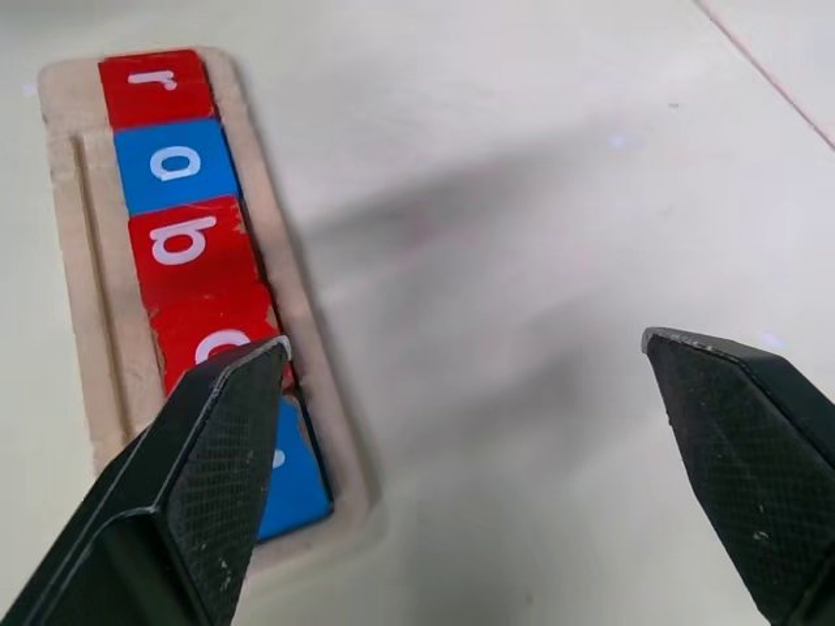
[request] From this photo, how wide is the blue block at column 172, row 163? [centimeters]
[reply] 3.1 centimeters
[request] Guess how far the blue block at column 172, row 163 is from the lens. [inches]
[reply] 6.0 inches
